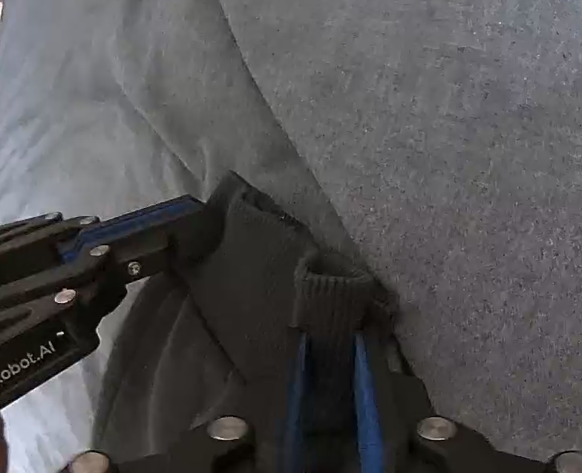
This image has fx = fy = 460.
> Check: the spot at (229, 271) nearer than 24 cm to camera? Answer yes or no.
Yes.
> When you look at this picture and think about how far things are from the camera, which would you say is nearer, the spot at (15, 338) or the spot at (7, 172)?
The spot at (15, 338).
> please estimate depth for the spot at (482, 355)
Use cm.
8.9 cm.
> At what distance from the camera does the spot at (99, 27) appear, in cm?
29.8 cm.
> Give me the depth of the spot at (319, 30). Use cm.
12.8 cm.
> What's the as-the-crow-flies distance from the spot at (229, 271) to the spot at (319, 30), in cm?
8.1 cm.
